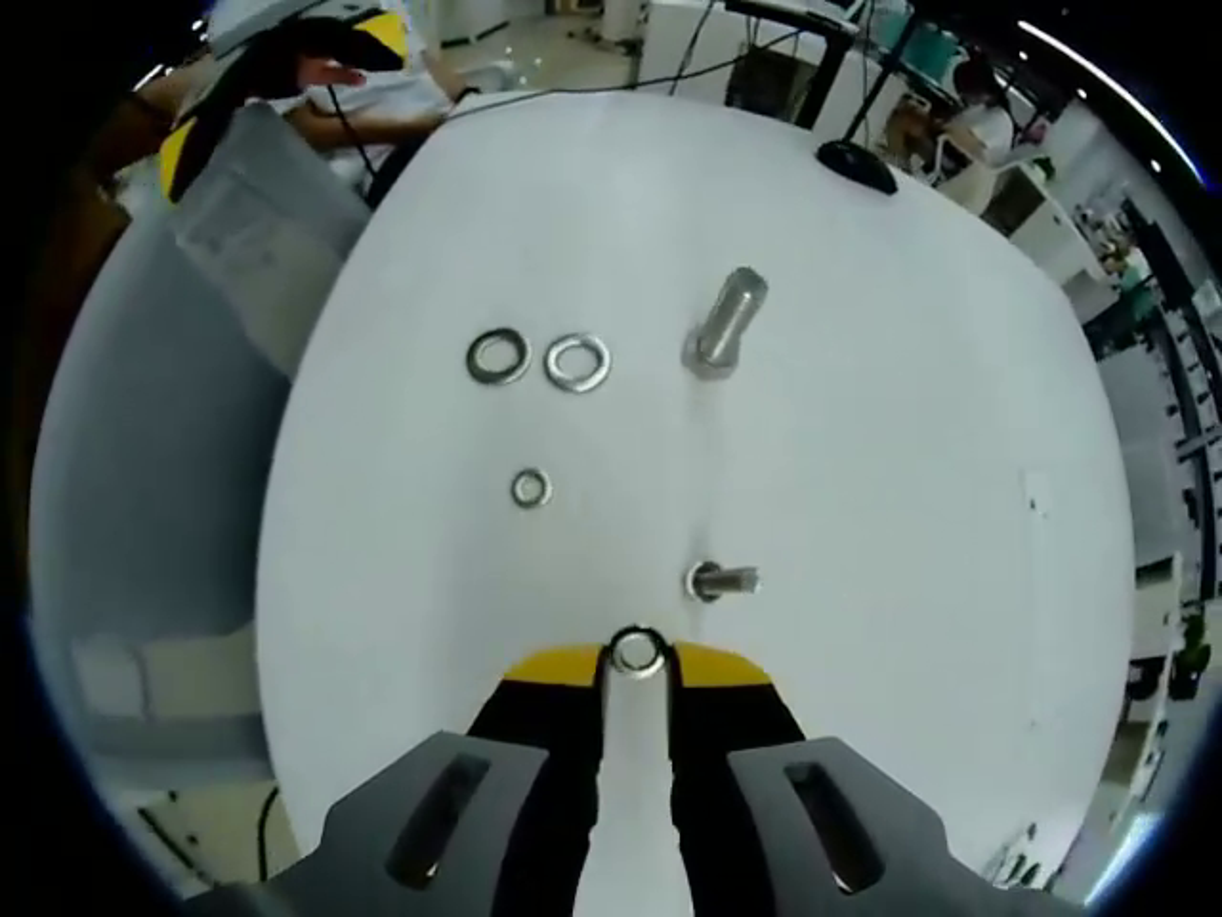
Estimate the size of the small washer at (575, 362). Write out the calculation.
Physical size ≈ 3.4 cm
Opposite edges: (545, 362), (610, 362)
Size in the image = 610 − 545 = 65 px
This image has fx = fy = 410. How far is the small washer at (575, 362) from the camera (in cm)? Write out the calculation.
Distance = focal length × physical size / size in the image = 410 × 3.4 / 65 = 21.4 cm
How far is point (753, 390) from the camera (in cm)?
21.6
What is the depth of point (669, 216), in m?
0.25
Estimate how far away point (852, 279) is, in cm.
25.5
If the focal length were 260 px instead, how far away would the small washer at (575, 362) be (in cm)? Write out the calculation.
Distance = focal length × physical size / size in the image = 260 × 3.4 / 65 = 13.6 cm
